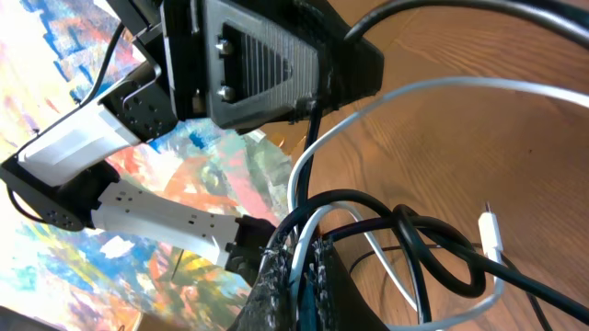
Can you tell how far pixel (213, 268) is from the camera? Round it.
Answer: Approx. 133 cm.
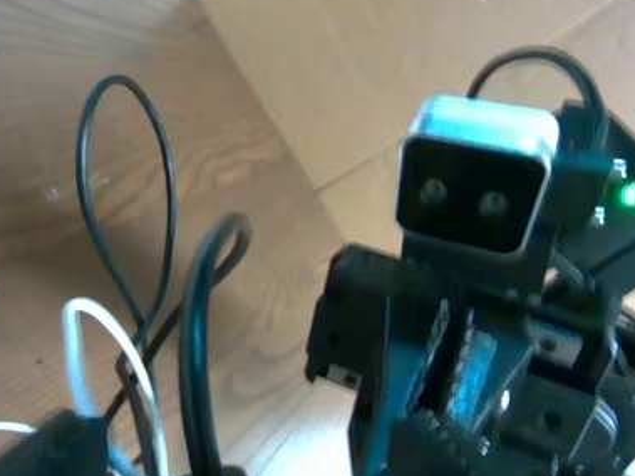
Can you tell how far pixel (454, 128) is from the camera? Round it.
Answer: Approx. 17 cm.
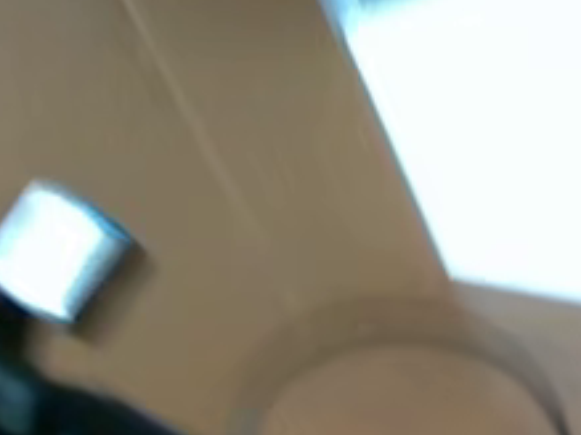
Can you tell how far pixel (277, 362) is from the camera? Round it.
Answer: Approx. 109 cm.
